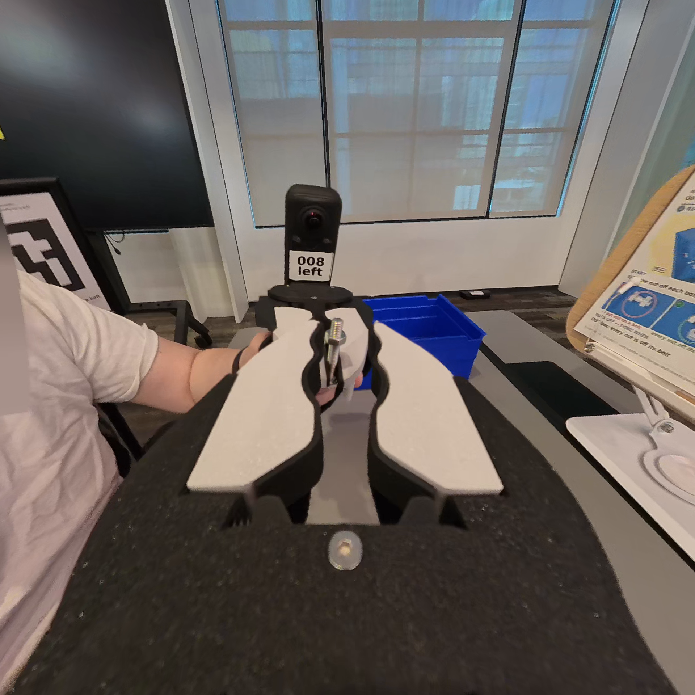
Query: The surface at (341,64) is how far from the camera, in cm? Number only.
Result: 225.6
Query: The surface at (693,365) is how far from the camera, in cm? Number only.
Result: 27.7
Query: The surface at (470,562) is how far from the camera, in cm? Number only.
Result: 4.7
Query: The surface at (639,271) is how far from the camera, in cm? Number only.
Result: 34.3
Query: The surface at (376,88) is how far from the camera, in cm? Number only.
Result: 234.3
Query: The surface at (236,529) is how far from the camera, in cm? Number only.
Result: 5.1
